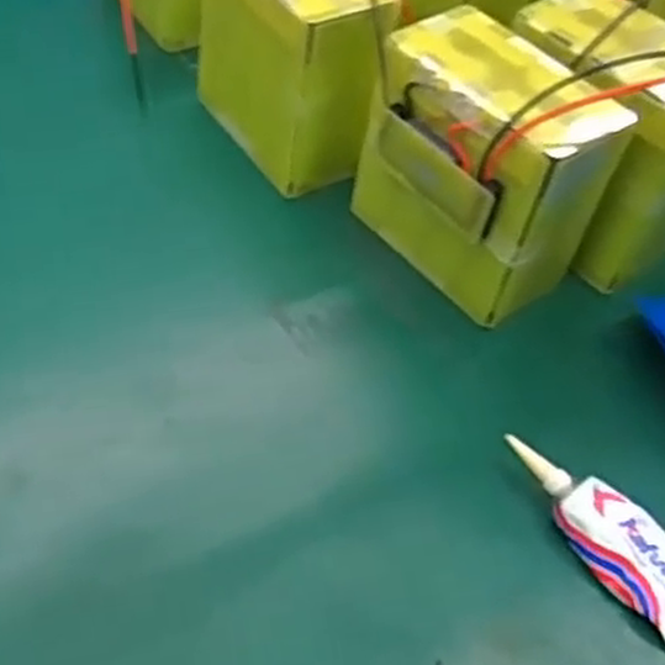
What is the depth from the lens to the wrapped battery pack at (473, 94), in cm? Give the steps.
Opposite edges: (375, 92), (584, 236)
Physical size across the view ≈ 16.3 cm
Size in pixels = √((584 - 375)² + (236 - 92)²) = 254 px
Focal length ≈ 920 px
Depth = focal length × physical size / size in pixels = 920 × 16.3 / 254 = 59.0 cm
